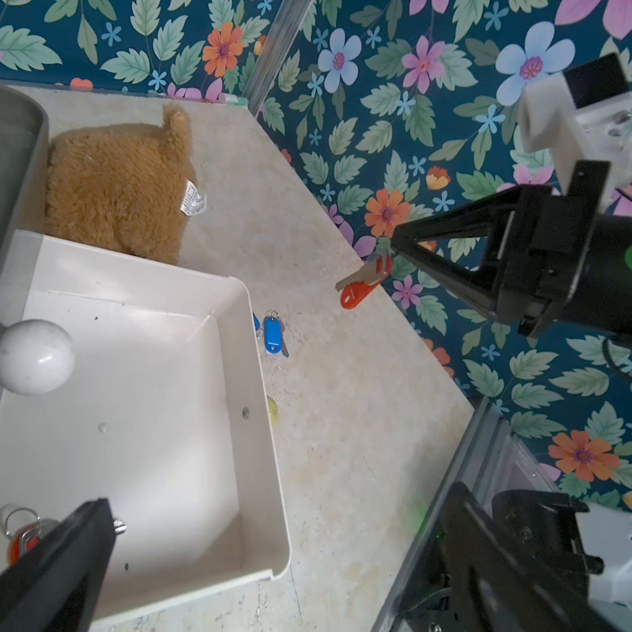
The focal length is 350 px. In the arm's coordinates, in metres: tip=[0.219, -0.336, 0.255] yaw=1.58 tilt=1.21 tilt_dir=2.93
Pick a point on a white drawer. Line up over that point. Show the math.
White drawer: pixel (151, 409)
Where the gripper would land: (139, 576)
Offset right in the picture ~ -0.016 m (as if seen from straight overhead; perspective puts the point's pixel right of the landing spot)
Offset up in the picture ~ 0.095 m
Picture right, in the arm's axes = (cos(yaw), sin(yaw)) = (cos(1.58), sin(1.58)) = (-0.009, 1.000)
Picture up, in the arm's axes = (-sin(yaw), cos(yaw)) = (-1.000, -0.009)
Move = offset right * picture right + offset up * picture up = -0.016 * (-0.009, 1.000) + 0.095 * (-1.000, -0.009) = (-0.095, -0.017) m
New position = tip + move = (0.219, -0.336) + (-0.095, -0.017) = (0.124, -0.353) m
Distance to move = sqrt((-0.095)**2 + (-0.017)**2) = 0.097 m
Lined up before the move (within 0.02 m)? 0.097 >= 0.02, so no
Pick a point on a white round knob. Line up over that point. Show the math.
White round knob: pixel (35, 356)
Where the gripper would land: (139, 576)
Offset right in the picture ~ -0.078 m
Offset up in the picture ~ 0.055 m
Picture right, in the arm's axes = (cos(yaw), sin(yaw)) = (cos(1.58), sin(1.58)) = (-0.009, 1.000)
Picture up, in the arm's axes = (-sin(yaw), cos(yaw)) = (-1.000, -0.009)
Move = offset right * picture right + offset up * picture up = -0.078 * (-0.009, 1.000) + 0.055 * (-1.000, -0.009) = (-0.054, -0.078) m
New position = tip + move = (0.219, -0.336) + (-0.054, -0.078) = (0.165, -0.414) m
Distance to move = sqrt((-0.054)**2 + (-0.078)**2) = 0.095 m
Lined up before the move (within 0.02 m)? 0.095 >= 0.02, so no
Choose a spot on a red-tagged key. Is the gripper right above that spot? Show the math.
Red-tagged key: pixel (363, 289)
Where the gripper would land: (139, 576)
Offset right in the picture ~ 0.084 m
Offset up in the picture ~ 0.147 m
Picture right, in the arm's axes = (cos(yaw), sin(yaw)) = (cos(1.58), sin(1.58)) = (-0.009, 1.000)
Picture up, in the arm's axes = (-sin(yaw), cos(yaw)) = (-1.000, -0.009)
Move = offset right * picture right + offset up * picture up = 0.084 * (-0.009, 1.000) + 0.147 * (-1.000, -0.009) = (-0.148, 0.083) m
New position = tip + move = (0.219, -0.336) + (-0.148, 0.083) = (0.071, -0.253) m
Distance to move = sqrt((-0.148)**2 + 0.083**2) = 0.170 m
Lined up (within 0.02 m)? 0.170 >= 0.02, so no
